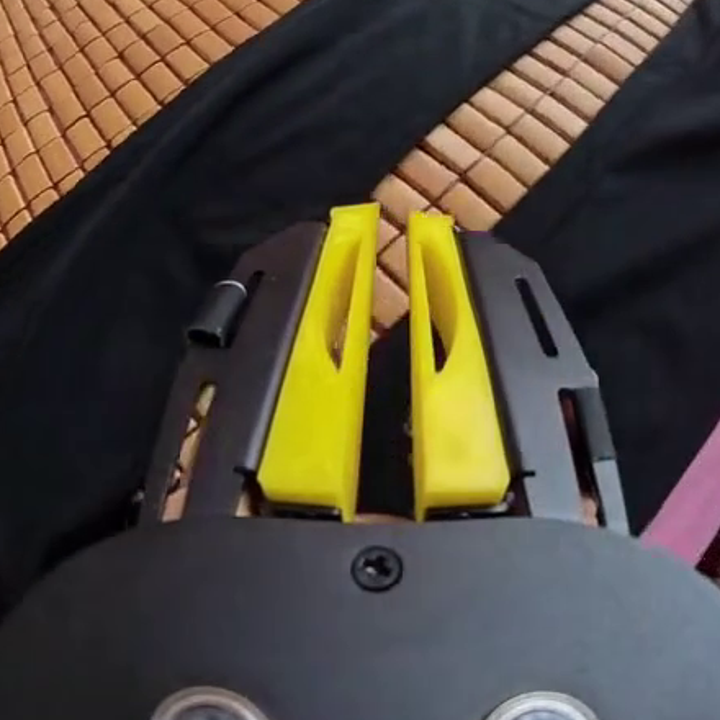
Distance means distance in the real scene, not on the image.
Query: what is distance between point <46, 187> and point <409, 12>
Reply in plain English.
Result: ~13.0 inches
Query: Please compute the straight-line distance between point <586, 95> and point <251, 151>. Reply in plain English.
Result: About 9.8 inches, straight-line.
Query: Does point <46, 187> sit beyond the 6 inches mark from the camera?
Result: yes
Query: how far away is point <251, 151> from the camera in this shot
Reply in plain English.
Result: The camera is 11.1 inches from point <251, 151>.
Query: Is point <540, 81> less than 20 inches out from the lens?
Result: yes
